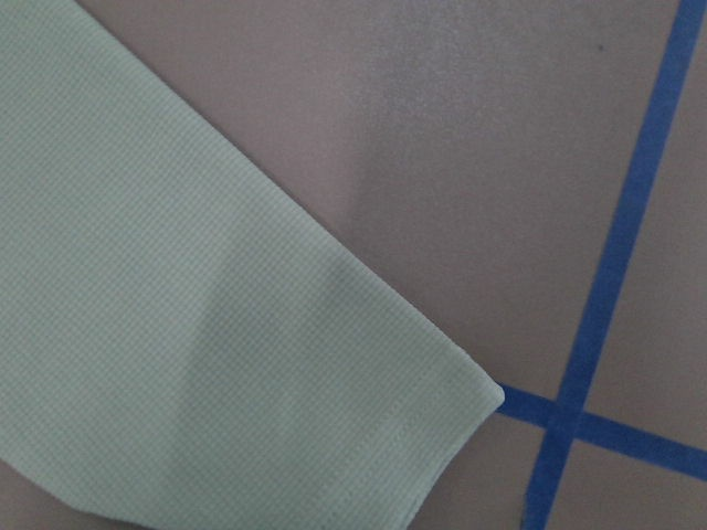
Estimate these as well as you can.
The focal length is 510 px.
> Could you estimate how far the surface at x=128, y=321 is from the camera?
6.9 inches.
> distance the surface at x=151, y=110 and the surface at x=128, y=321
2.9 inches.
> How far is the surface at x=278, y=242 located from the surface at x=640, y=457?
5.7 inches.
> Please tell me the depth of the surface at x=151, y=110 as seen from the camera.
7.0 inches.
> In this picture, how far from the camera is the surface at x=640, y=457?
6.9 inches.
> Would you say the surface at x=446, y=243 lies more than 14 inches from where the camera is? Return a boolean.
False
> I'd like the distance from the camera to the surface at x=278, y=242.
7.0 inches.
